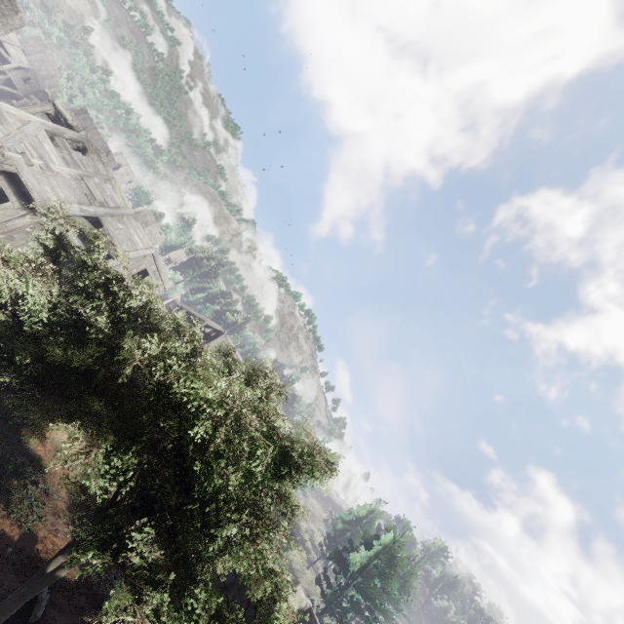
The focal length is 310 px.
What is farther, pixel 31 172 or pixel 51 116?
pixel 51 116

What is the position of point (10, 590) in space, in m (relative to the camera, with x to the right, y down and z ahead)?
(-7.66, 7.06, 7.92)

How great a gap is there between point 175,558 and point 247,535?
1595 mm

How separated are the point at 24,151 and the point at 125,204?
17.7ft

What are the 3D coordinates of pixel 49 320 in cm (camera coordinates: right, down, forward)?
(-717, 23, 852)

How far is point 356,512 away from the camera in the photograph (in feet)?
130

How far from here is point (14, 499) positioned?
31.7 feet

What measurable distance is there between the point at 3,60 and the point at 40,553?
6212cm

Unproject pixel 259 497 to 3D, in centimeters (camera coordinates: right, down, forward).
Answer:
(-137, 487, 819)

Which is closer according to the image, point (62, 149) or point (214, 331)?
point (62, 149)

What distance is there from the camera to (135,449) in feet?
21.8

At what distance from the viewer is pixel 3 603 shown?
685cm

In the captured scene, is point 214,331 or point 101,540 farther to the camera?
point 214,331

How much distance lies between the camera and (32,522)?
9.73 meters

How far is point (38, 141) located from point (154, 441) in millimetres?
15892

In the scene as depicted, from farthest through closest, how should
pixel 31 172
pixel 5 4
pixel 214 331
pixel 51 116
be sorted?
pixel 214 331 → pixel 5 4 → pixel 51 116 → pixel 31 172

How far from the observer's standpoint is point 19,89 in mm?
41844

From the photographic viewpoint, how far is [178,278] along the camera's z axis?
226 feet

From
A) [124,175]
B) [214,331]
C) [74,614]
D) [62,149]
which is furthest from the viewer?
[124,175]

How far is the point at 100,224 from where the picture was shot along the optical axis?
18.0 m

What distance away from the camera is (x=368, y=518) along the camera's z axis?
40.1 m

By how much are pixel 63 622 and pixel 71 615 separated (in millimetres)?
379

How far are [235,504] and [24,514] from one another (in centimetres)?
834
